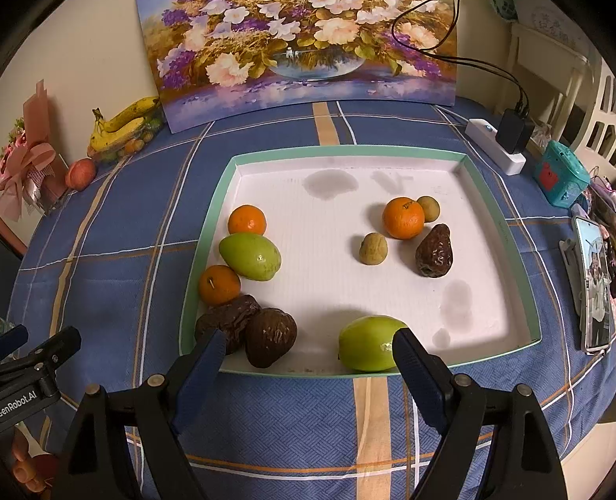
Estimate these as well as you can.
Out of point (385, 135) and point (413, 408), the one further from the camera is point (385, 135).
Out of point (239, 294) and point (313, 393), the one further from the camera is point (239, 294).
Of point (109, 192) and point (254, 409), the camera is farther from point (109, 192).
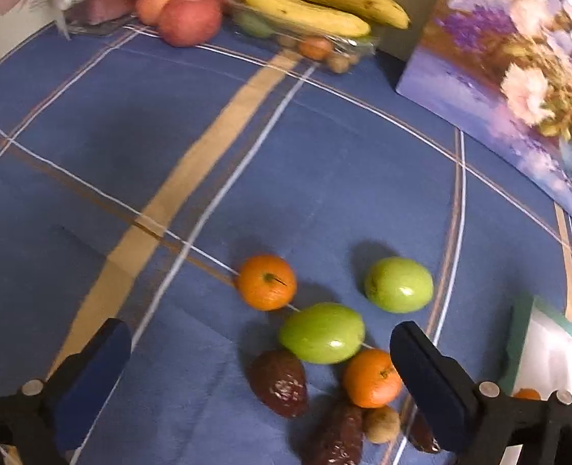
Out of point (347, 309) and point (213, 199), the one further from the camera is point (213, 199).
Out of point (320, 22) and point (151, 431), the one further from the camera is point (320, 22).
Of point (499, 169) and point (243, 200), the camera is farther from point (499, 169).
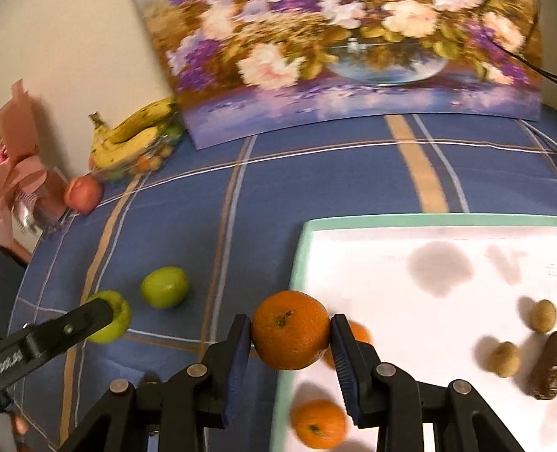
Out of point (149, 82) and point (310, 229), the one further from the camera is point (149, 82).
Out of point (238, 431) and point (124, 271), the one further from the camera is point (124, 271).
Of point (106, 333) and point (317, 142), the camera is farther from point (317, 142).
